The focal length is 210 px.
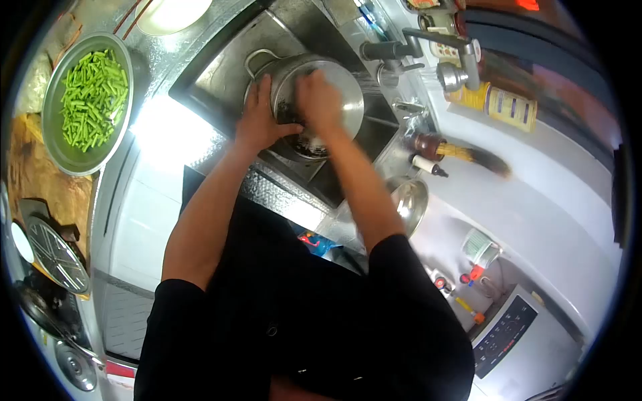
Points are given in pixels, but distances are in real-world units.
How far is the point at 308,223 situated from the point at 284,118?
12.34 inches

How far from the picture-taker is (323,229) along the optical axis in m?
0.651

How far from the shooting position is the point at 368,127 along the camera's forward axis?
923mm

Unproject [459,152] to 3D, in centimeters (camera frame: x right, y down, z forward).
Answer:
(51.1, -15.4, 58.3)

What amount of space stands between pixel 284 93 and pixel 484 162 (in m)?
0.665

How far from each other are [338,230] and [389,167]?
0.286m

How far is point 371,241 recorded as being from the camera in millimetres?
347

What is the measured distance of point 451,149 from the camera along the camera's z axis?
0.597 meters

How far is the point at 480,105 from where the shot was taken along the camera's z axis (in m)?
0.408

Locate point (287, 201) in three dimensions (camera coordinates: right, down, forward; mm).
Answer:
(-71, 14, 530)

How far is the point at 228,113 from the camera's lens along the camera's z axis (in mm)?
515

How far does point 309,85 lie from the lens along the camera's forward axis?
36.2cm

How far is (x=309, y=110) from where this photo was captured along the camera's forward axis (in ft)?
1.245

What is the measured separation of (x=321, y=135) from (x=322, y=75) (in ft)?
0.413

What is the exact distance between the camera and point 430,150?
638 mm

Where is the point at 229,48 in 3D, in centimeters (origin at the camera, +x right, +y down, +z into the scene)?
(-23.2, -40.1, 41.2)
